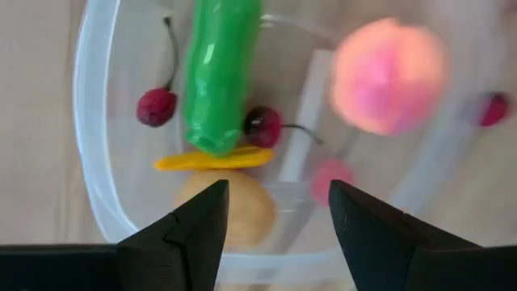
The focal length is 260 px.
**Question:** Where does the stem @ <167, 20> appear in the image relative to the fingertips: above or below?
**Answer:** above

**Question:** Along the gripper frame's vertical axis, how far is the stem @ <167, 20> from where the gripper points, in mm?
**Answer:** 71 mm up

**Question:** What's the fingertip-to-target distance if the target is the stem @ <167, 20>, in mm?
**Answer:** 100 mm

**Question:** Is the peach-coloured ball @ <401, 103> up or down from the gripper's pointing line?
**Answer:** up

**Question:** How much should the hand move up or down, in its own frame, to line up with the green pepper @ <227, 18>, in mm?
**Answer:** 69 mm up

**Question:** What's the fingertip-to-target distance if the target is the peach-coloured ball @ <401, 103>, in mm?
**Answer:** 64 mm

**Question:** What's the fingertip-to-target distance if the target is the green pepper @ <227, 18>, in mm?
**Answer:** 77 mm

